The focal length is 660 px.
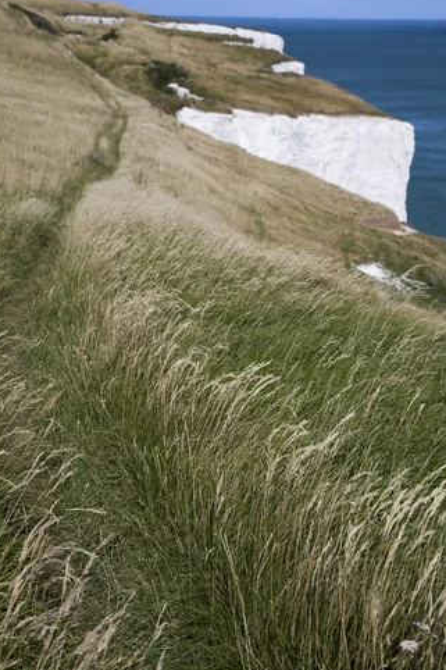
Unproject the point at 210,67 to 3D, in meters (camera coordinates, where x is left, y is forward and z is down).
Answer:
(1.28, 69.72, -27.72)

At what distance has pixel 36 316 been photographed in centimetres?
618

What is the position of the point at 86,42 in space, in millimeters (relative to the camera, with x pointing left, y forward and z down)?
(12369, 61469, -26570)

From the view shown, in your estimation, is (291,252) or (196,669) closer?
(196,669)

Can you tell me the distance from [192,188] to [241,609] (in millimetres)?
24819

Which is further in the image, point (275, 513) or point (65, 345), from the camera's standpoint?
point (65, 345)

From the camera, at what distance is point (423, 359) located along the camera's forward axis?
5236mm

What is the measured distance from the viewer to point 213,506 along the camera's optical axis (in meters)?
3.17

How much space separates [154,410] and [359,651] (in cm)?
211

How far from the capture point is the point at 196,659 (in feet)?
8.37

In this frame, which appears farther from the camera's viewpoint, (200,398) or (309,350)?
(309,350)

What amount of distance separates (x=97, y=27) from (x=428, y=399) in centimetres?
7723

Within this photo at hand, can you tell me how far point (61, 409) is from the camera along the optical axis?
425cm

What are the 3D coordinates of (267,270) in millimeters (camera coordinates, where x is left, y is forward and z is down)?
(-542, 8054, -784)

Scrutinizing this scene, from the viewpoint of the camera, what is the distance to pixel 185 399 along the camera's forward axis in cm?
402

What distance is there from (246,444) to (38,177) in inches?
477

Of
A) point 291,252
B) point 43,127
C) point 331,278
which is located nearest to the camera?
point 331,278

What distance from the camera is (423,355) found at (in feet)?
17.2

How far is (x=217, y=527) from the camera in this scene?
3021 mm

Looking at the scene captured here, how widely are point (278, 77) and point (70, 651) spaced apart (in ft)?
244

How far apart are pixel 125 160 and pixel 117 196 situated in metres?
11.2

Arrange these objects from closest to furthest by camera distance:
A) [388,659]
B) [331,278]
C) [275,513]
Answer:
1. [388,659]
2. [275,513]
3. [331,278]

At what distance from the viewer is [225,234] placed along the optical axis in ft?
39.7
